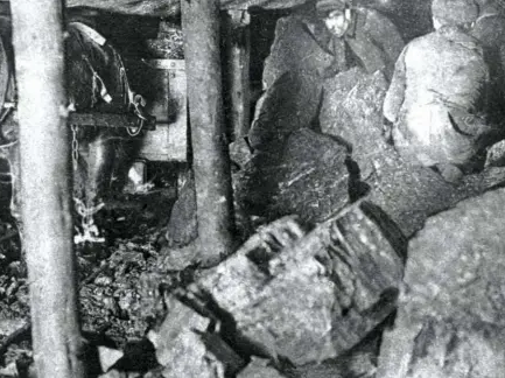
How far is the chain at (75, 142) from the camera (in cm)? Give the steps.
Edge pixels: (74, 126), (75, 163)
Actual size ≈ 35.8 cm
Size in the image = sqrt((75 - 74)^2 + (163 - 126)^2) = 37 px
Focal length ≈ 560 px
Distance from the camera = focal length * actual size / size in the image = 560 * 35.8 / 37 = 541.8 cm
